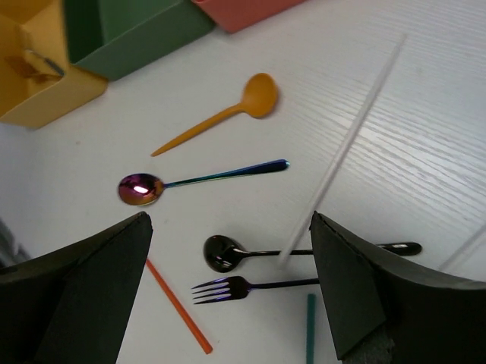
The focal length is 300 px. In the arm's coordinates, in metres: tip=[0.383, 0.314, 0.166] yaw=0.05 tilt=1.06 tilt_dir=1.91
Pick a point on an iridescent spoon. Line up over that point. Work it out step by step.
Iridescent spoon: pixel (140, 189)
Spot straight below the gripper: (306, 218)
Offset right in the picture ≈ -0.188 m
Offset up in the picture ≈ 0.031 m
Picture right, in the arm's axes = (cos(yaw), sin(yaw)) = (cos(0.05), sin(0.05)) = (0.999, 0.050)
Picture up, in the arm's axes = (-sin(yaw), cos(yaw)) = (-0.050, 0.999)
Move = offset right × picture right + offset up × picture up = -0.188 × (0.999, 0.050) + 0.031 × (-0.050, 0.999) = (-0.189, 0.022) m
New position = tip + move = (0.383, 0.314) + (-0.189, 0.022) = (0.194, 0.336) m
Length of the move = √((-0.189)² + 0.022²) = 0.190 m
Already lined up (within 0.02 m)? 0.190 ≥ 0.02, so no
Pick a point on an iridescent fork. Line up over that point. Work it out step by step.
Iridescent fork: pixel (228, 288)
Spot straight below the gripper: (306, 218)
Offset right in the picture ≈ -0.084 m
Offset up in the picture ≈ -0.074 m
Picture right, in the arm's axes = (cos(yaw), sin(yaw)) = (cos(0.05), sin(0.05)) = (0.999, 0.050)
Picture up, in the arm's axes = (-sin(yaw), cos(yaw)) = (-0.050, 0.999)
Move = offset right × picture right + offset up × picture up = -0.084 × (0.999, 0.050) + (-0.074) × (-0.050, 0.999) = (-0.080, -0.078) m
New position = tip + move = (0.383, 0.314) + (-0.080, -0.078) = (0.303, 0.236) m
Length of the move = √((-0.080)² + (-0.078)²) = 0.112 m
Already lined up (within 0.02 m)? 0.112 ≥ 0.02, so no
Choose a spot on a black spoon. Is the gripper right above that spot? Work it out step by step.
Black spoon: pixel (223, 252)
Spot straight below the gripper: (306, 218)
Offset right in the picture ≈ -0.085 m
Offset up in the picture ≈ -0.036 m
Picture right, in the arm's axes = (cos(yaw), sin(yaw)) = (cos(0.05), sin(0.05)) = (0.999, 0.050)
Picture up, in the arm's axes = (-sin(yaw), cos(yaw)) = (-0.050, 0.999)
Move = offset right × picture right + offset up × picture up = -0.085 × (0.999, 0.050) + (-0.036) × (-0.050, 0.999) = (-0.083, -0.040) m
New position = tip + move = (0.383, 0.314) + (-0.083, -0.040) = (0.300, 0.274) m
Length of the move = √((-0.083)² + (-0.040)²) = 0.092 m
Lined up (within 0.02 m)? 0.092 ≥ 0.02, so no
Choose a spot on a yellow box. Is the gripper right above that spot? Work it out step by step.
Yellow box: pixel (33, 101)
Spot straight below the gripper: (306, 218)
Offset right in the picture ≈ -0.354 m
Offset up in the picture ≈ 0.151 m
Picture right, in the arm's axes = (cos(yaw), sin(yaw)) = (cos(0.05), sin(0.05)) = (0.999, 0.050)
Picture up, in the arm's axes = (-sin(yaw), cos(yaw)) = (-0.050, 0.999)
Move = offset right × picture right + offset up × picture up = -0.354 × (0.999, 0.050) + 0.151 × (-0.050, 0.999) = (-0.361, 0.133) m
New position = tip + move = (0.383, 0.314) + (-0.361, 0.133) = (0.022, 0.447) m
Length of the move = √((-0.361)² + 0.133²) = 0.385 m
Lined up (within 0.02 m)? 0.385 ≥ 0.02, so no
